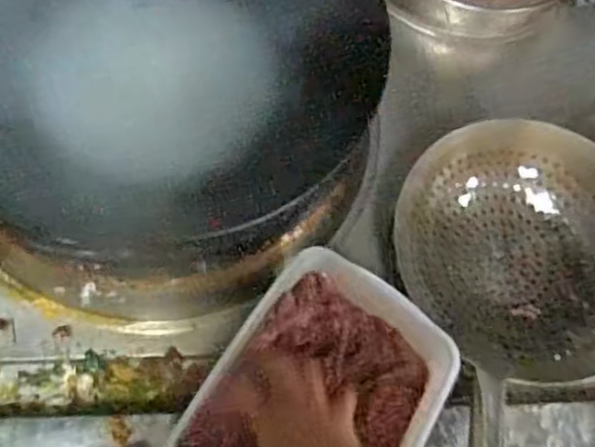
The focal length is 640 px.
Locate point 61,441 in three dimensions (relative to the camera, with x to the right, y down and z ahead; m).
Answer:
(-0.225, 0.203, 0.598)

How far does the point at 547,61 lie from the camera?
92.6 cm

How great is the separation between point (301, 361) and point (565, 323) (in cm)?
29.8

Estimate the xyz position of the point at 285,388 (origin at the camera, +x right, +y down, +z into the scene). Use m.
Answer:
(-0.016, 0.145, 0.590)

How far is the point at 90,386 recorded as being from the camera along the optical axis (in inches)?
25.70

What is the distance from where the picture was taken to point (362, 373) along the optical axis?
24.78 inches

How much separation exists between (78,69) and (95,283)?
0.732ft

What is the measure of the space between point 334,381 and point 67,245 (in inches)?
11.35

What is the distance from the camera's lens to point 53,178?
0.61 metres

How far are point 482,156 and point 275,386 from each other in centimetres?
35.7

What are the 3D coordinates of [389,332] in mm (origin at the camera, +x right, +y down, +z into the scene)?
(86, 106, 670)

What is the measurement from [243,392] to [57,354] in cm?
22.1

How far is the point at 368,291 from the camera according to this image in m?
0.64

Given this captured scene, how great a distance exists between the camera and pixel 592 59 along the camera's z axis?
0.93m

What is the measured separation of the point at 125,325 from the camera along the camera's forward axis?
68.0 centimetres

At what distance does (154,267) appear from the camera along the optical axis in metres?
0.65

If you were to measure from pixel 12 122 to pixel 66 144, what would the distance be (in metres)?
0.06

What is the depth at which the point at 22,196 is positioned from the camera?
59.7cm
